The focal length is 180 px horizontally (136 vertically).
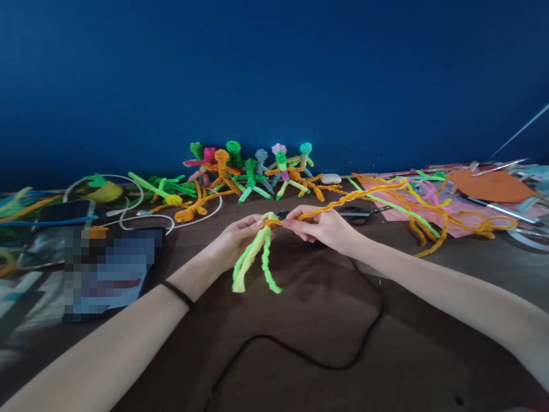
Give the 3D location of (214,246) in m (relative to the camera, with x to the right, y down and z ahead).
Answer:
(-0.078, 0.071, 0.247)

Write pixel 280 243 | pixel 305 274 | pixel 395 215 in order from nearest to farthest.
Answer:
pixel 305 274 < pixel 280 243 < pixel 395 215

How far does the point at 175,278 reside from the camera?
225mm

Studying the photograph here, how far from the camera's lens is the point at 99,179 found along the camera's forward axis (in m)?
0.382

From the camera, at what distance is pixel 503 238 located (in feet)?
0.998

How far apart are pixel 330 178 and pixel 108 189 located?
1.583 ft

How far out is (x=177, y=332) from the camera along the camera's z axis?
0.221m

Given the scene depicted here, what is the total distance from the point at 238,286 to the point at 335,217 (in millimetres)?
158

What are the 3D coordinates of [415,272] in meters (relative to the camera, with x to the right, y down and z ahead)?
(0.165, 0.104, 0.200)

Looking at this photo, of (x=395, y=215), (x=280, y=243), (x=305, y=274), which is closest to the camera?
(x=305, y=274)

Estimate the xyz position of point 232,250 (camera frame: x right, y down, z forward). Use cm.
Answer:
(-5.6, 8.1, 25.1)

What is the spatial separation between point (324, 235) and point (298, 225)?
0.125 feet

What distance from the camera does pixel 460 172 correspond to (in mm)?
450

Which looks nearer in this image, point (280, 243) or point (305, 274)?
point (305, 274)

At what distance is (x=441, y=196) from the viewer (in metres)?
0.399

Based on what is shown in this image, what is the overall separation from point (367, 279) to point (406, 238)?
137mm

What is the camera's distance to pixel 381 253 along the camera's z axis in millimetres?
207

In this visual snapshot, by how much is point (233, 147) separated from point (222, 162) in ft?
0.146

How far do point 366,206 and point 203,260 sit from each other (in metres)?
0.335

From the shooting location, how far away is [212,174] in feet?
1.473

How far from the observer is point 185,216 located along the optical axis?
0.356m
